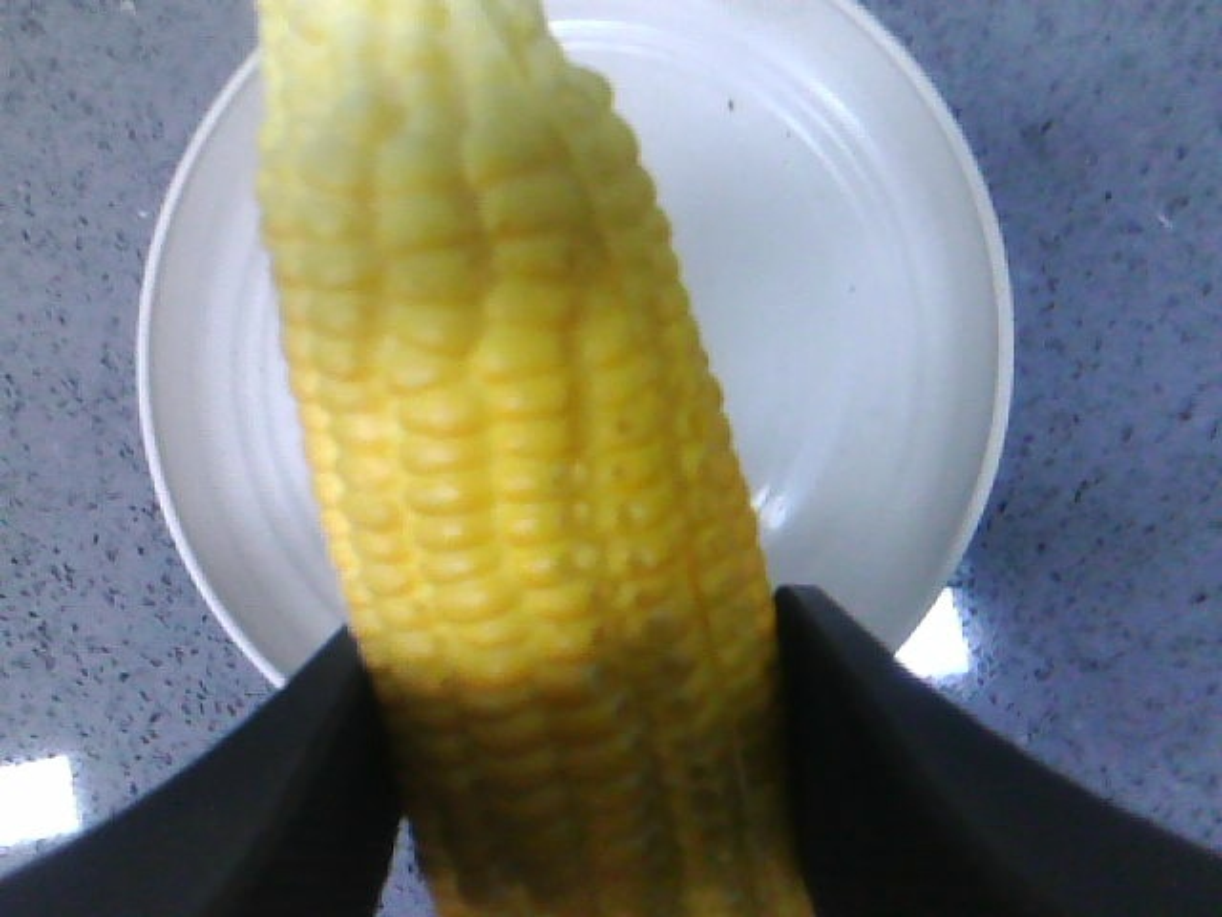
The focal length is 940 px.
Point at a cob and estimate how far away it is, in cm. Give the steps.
Location: (531, 491)
Edges: (319, 504), (722, 415)
Size in the image = sqrt((722 - 319)**2 + (504 - 415)**2) = 413 px
Actual size ~ 4.2 cm
Distance = focal length * actual size / size in the image = 940 * 4.2 / 413 = 9.6 cm
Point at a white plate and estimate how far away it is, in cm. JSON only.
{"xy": [825, 195], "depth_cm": 22.0}
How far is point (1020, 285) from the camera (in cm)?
22.1
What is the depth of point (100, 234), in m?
0.255
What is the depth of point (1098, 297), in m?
0.219
